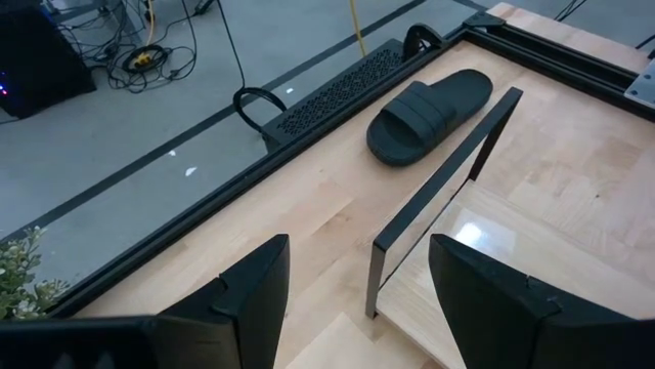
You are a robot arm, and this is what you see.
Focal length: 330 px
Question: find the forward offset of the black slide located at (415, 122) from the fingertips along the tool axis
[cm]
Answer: 36.1 cm

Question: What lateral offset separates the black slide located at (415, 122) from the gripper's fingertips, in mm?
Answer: 105 mm right

